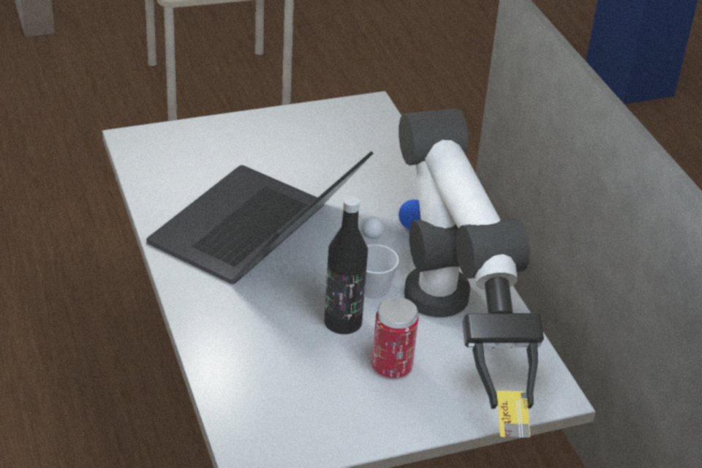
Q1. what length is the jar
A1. 0.16 m

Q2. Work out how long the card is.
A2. 0.08 m

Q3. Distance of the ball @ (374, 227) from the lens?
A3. 2.80 m

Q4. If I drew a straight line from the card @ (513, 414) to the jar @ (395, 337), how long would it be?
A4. 0.26 m

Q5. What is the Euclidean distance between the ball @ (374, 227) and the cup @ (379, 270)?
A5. 0.13 m

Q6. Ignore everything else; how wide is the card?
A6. 0.05 m

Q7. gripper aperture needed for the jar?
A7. 0.08 m

